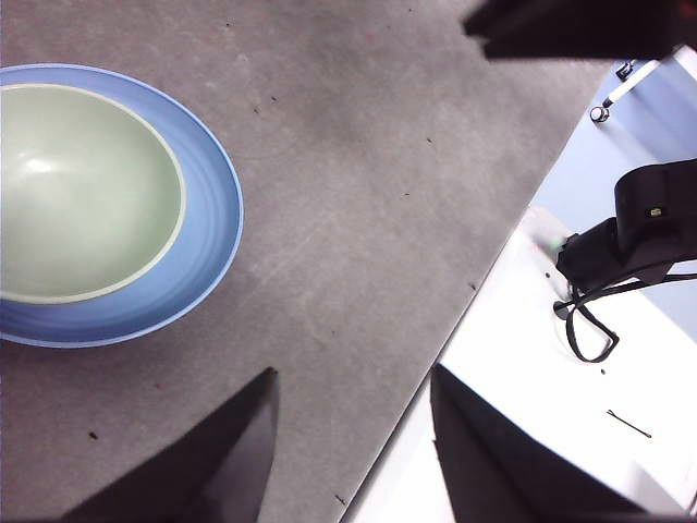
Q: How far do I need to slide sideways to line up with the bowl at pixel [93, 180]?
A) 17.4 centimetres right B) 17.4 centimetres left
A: B)
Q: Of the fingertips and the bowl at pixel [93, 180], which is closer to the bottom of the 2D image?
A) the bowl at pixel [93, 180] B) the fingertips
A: B)
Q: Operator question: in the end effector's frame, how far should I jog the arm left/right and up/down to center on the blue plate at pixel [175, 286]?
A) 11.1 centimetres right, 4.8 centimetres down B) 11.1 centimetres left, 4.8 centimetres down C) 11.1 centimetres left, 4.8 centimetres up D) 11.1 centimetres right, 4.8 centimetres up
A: B)
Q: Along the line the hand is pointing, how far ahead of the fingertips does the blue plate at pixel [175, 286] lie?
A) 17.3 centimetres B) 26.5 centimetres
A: A)
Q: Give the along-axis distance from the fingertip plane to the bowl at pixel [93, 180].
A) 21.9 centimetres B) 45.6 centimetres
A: A)
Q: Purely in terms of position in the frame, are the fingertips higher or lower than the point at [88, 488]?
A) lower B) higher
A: B)
